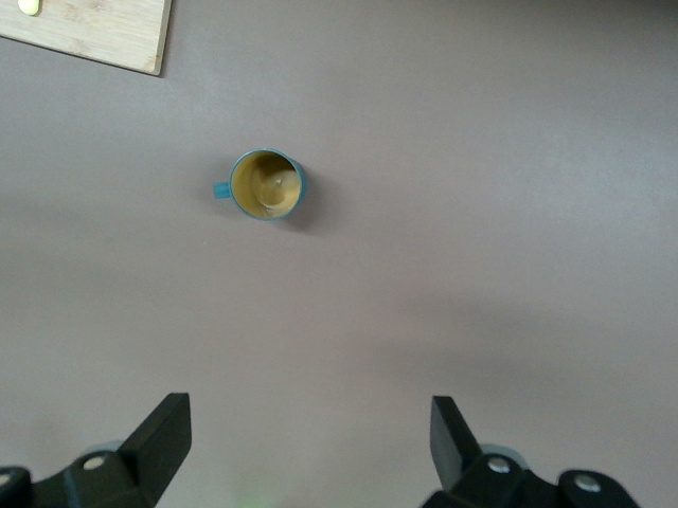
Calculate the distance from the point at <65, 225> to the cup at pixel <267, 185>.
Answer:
About 29.5 centimeters apart.
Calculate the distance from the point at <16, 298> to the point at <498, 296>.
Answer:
About 70.2 centimeters apart.
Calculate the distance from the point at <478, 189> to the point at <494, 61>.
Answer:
About 16.4 centimeters apart.
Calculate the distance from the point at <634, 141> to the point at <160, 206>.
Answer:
About 64.8 centimeters apart.
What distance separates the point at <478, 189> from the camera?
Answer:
I'd estimate 55.7 centimeters.
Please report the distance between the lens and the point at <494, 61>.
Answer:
About 52.5 centimeters.
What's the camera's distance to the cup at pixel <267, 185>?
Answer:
About 56.0 centimeters from the camera.
